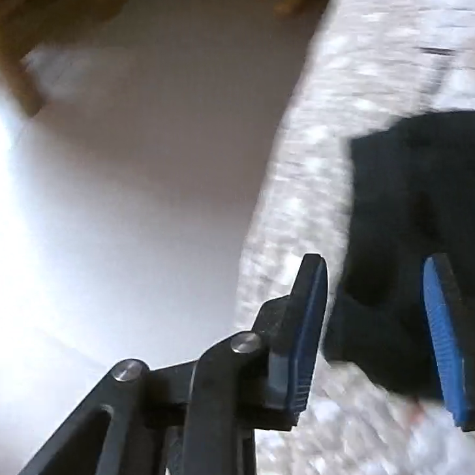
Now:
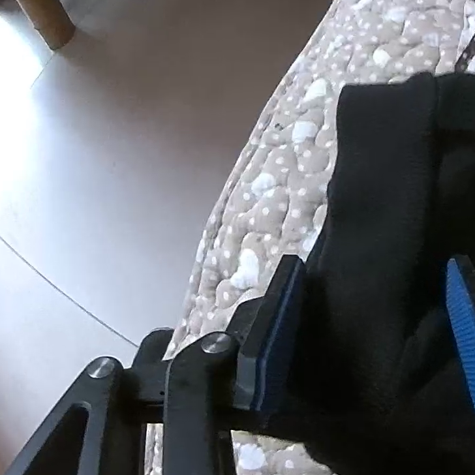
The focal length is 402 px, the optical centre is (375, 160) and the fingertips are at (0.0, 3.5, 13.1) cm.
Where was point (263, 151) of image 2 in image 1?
[285, 183]
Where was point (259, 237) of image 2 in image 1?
[301, 245]
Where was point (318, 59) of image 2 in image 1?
[312, 109]
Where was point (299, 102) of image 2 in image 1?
[305, 144]
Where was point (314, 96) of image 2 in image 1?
[319, 138]
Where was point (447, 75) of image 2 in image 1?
[423, 112]
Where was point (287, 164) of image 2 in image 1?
[311, 190]
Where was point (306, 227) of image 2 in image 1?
[339, 232]
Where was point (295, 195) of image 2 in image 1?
[326, 210]
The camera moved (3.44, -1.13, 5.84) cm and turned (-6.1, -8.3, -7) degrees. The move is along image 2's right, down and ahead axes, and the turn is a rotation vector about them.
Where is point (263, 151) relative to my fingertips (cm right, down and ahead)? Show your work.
Same point in image 1: (285, 183)
Lens distortion: small
Without the rotation = (285, 183) rotated by (6.1, 8.3, 7) degrees = (345, 133)
Disparity in x = 345 − 263 = 82 px
Pixels from centre = 345 − 375 = -30 px
Depth = (focal length × move right − pixels from centre × move ahead) ÷ disparity = (402 × 3.44 − (-30) × 5.84) ÷ 82 = (1382.88 − (-175.2)) ÷ 82 = 1558.08 ÷ 82 = 19.0 cm
Right of the camera = (x − centre x) × depth ÷ focal length = (263 − 375) × 19.0 ÷ 402 = -5.3 cm
Down from the camera = (y − centre y) × depth ÷ focal length = (151 − 160) × 19.0 ÷ 402 = -0.4 cm
From the fingertips = (right, down, depth) − fingertips = (-5.3, -0.4, 19.0) − (0.0, 3.5, 13.1) = (-5.3, -3.9, 5.9) cm
Between the fingers? no
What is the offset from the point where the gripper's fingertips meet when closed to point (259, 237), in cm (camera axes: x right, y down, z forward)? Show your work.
Same point in image 1: (301, 245)
Lens distortion: small
Without the rotation = (301, 245) rotated by (6.1, 8.3, 7) degrees = (354, 194)
Disparity in x = 354 − 259 = 95 px
Pixels from centre = 354 − 375 = -21 px
Depth = (focal length × move right − pixels from centre × move ahead) ÷ disparity = (402 × 3.44 − (-21) × 5.84) ÷ 95 = (1382.88 − (-122.64)) ÷ 95 = 1505.52 ÷ 95 = 15.8 cm
Right of the camera ≈ -4.8 cm
Down from the camera ≈ 3.2 cm
From the fingertips = (right, down, depth) − fingertips = (-4.8, 3.2, 15.8) − (0.0, 3.5, 13.1) = (-4.8, -0.3, 2.7) cm
Between the fingers? no
